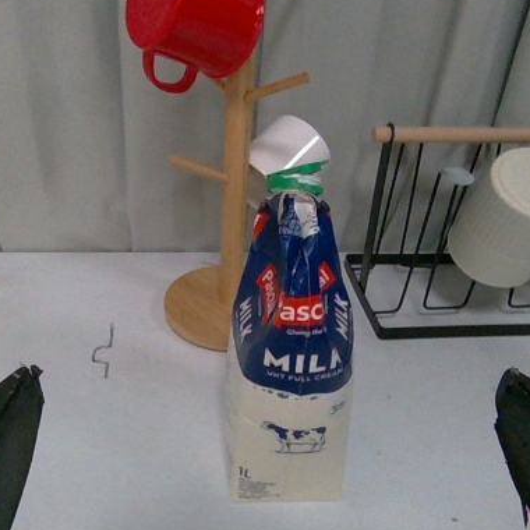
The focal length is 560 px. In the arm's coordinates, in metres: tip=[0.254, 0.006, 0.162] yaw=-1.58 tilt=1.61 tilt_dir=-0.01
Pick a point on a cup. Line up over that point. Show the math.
Cup: pixel (194, 13)
Going straight down, the gripper lands: below the picture
Offset right in the picture ≈ -0.019 m
Offset up in the picture ≈ 0.294 m
Picture right, in the arm's axes = (cos(yaw), sin(yaw)) = (cos(-1.58), sin(-1.58)) = (-0.009, -1.000)
Picture up, in the arm's axes = (-sin(yaw), cos(yaw)) = (1.000, -0.009)
Move = offset right × picture right + offset up × picture up = -0.019 × (-0.009, -1.000) + 0.294 × (1.000, -0.009) = (0.294, 0.016) m
Target = tip + move = (0.254, 0.006) + (0.294, 0.016) = (0.548, 0.022) m
Length of the move = √(0.294² + 0.016²) = 0.294 m
Already lined up (within 0.02 m)? 0.294 ≥ 0.02, so no
